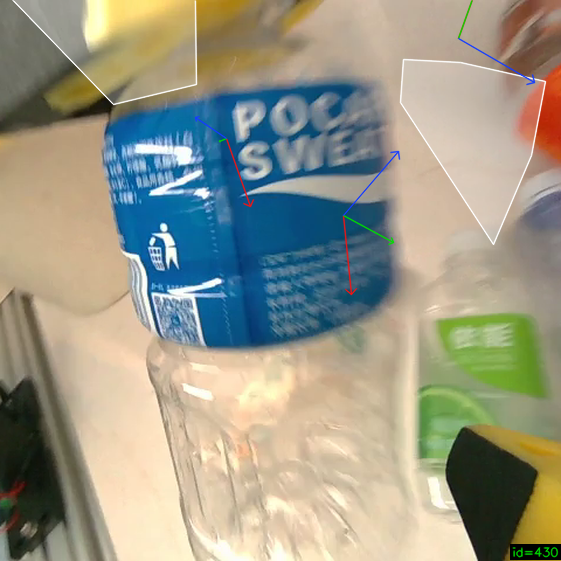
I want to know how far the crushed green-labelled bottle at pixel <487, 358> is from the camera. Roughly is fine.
about 0.22 metres
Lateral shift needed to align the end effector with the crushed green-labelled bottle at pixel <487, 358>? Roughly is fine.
right: 0.13 metres
